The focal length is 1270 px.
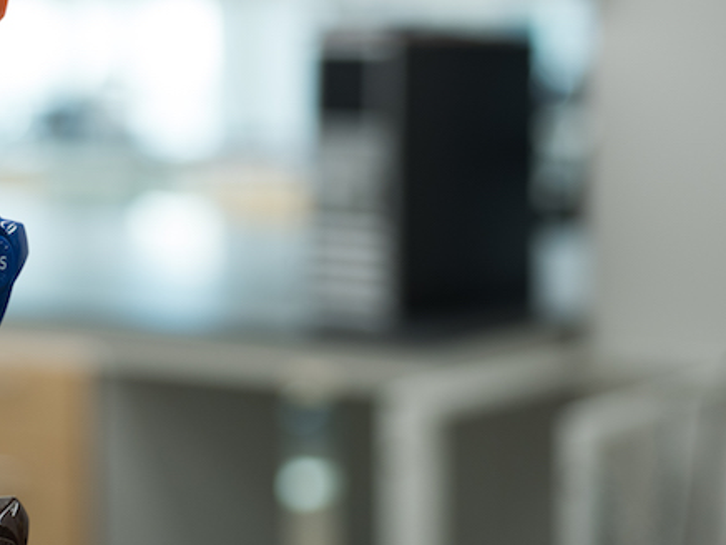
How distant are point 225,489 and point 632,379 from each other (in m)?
0.72

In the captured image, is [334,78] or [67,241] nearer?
[334,78]

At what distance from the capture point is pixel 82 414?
188 cm

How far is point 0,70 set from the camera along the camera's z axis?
4389mm

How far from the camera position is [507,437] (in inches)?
88.3

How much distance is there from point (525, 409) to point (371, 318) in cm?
57

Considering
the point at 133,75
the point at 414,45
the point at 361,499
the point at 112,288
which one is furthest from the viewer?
the point at 133,75

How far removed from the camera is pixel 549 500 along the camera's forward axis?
7.33ft

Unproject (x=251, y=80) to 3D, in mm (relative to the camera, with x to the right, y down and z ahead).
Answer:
(-422, -728, 4771)

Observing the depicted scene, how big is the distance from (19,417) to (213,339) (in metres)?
0.34

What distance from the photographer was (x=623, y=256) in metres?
1.94

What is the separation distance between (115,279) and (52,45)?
241 cm

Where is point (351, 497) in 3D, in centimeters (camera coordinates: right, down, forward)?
(-2, 44, 253)

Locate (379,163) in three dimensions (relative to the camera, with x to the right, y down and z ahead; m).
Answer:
(0.02, -0.15, 1.70)

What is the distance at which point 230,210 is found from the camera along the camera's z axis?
276cm

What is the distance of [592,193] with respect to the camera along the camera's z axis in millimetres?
1969

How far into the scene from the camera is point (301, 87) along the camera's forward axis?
4.65 m

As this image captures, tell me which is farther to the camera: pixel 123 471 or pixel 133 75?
pixel 133 75

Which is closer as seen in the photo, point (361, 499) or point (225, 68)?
point (361, 499)

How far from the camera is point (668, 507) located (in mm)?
1857

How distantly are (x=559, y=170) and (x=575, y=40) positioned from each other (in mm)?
276

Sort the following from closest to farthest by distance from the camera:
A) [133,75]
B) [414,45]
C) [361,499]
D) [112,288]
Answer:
[414,45] → [112,288] → [361,499] → [133,75]

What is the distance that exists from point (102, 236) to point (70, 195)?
18.4 inches
